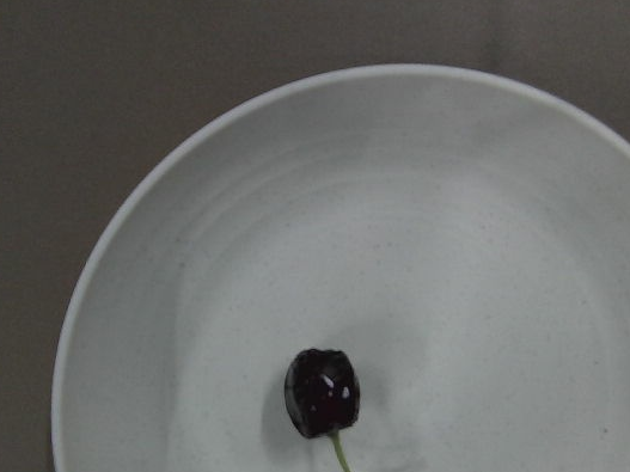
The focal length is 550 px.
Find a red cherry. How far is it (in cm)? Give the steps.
Position in the image: (323, 392)
Edges: (322, 350), (322, 435)
Size in pixels = 435 - 350 = 85 px
Physical size ≈ 2.5 cm
Distance = focal length * physical size / size in pixels = 550 * 2.5 / 85 = 16.2 cm
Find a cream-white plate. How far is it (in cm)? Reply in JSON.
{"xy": [146, 232], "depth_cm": 15.9}
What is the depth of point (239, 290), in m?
0.18
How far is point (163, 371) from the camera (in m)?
0.18
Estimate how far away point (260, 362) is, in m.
0.18
